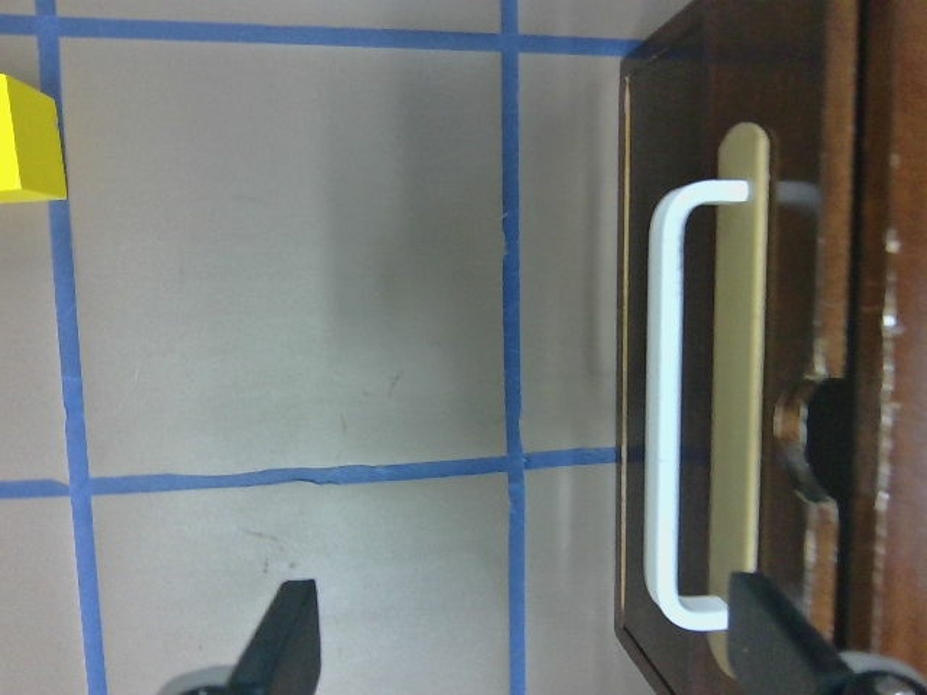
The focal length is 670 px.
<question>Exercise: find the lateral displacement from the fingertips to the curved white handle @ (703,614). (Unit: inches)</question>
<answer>right 3.0</answer>
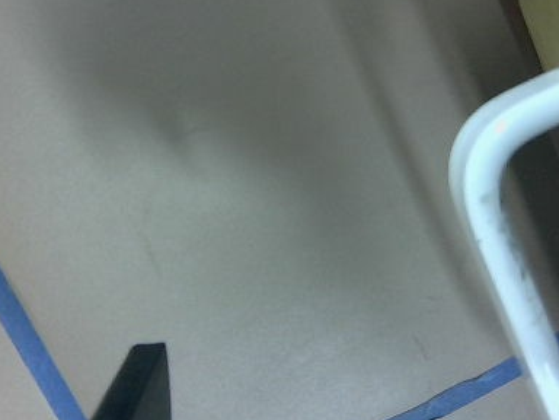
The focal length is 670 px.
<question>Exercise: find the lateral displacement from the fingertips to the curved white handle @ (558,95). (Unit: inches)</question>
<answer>right 1.7</answer>
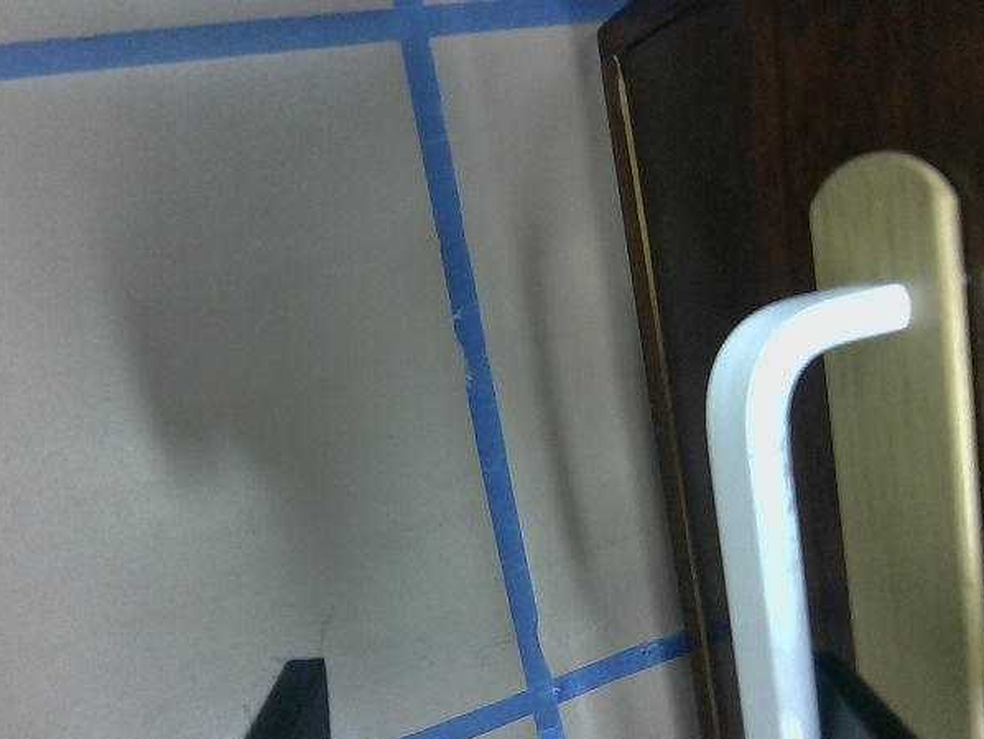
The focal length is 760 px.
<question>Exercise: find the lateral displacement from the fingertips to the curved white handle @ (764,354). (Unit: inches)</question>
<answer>right 1.4</answer>
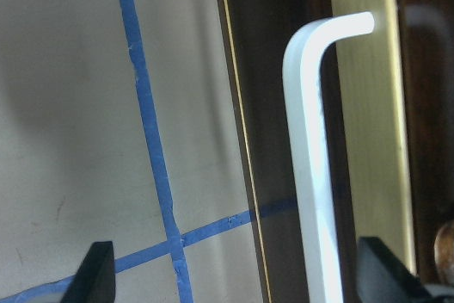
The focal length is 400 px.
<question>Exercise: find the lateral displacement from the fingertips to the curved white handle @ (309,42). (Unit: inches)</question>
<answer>right 0.9</answer>
